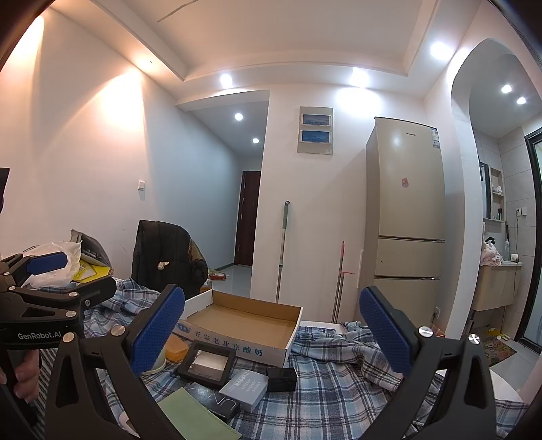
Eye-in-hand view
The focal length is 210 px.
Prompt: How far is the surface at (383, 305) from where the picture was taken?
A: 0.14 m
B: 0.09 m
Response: B: 0.09 m

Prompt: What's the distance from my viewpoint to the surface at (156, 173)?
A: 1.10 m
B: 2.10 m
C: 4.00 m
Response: B: 2.10 m

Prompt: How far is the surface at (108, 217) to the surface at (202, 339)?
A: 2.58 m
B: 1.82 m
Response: B: 1.82 m

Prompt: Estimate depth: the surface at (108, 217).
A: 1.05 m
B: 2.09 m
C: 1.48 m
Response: C: 1.48 m

